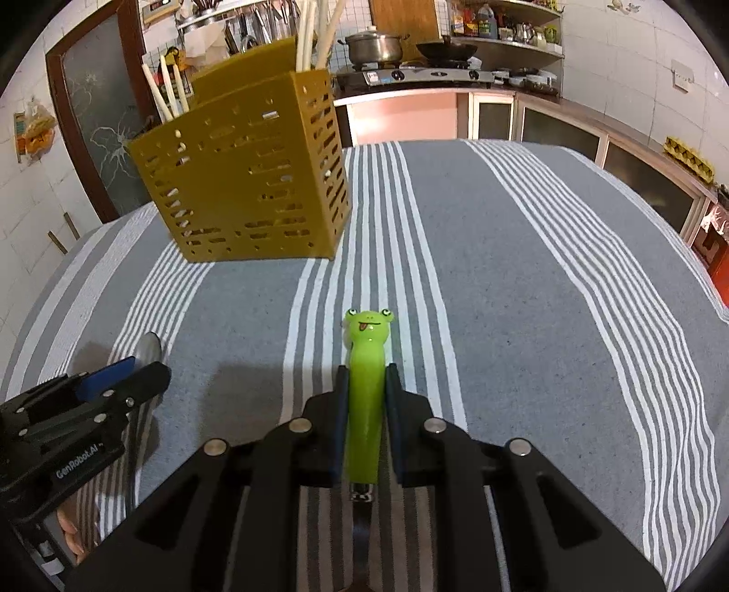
**Question:** Estimate how far from the lens the stove counter located at <410, 78> is. Use inches.
**Answer:** About 34.8 inches.

**Question:** Please tell me the depth of the green frog-handled utensil located at <366, 364> as seen from the camera. Use inches.
**Answer:** About 4.5 inches.

**Question:** Taking 2 inches as the threshold, is the surface at <476, 331> beyond it from the camera? Yes or no?
**Answer:** Yes.

**Question:** The surface at <419, 461> closer than the surface at <331, 272>? Yes or no?
**Answer:** Yes.

**Question:** Please tell me whether the surface at <513, 130> or the surface at <192, 507> is farther from the camera.
**Answer:** The surface at <513, 130>.

**Question:** depth from camera for the surface at <341, 262>
Use inches.
**Answer:** About 7.5 inches.

**Question:** What depth does the camera see the surface at <352, 269> at? Use inches.
**Answer:** About 7.2 inches.

